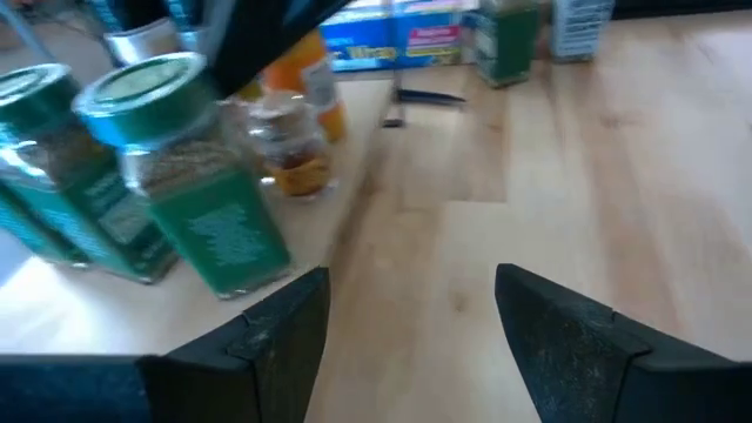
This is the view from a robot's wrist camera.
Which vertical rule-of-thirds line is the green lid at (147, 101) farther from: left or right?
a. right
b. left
a. right
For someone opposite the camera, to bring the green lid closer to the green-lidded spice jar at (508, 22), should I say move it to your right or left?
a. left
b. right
a. left
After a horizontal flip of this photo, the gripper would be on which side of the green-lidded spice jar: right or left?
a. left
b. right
b. right
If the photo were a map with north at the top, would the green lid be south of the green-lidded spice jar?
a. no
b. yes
b. yes
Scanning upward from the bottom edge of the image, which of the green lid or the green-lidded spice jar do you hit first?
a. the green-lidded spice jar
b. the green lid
b. the green lid
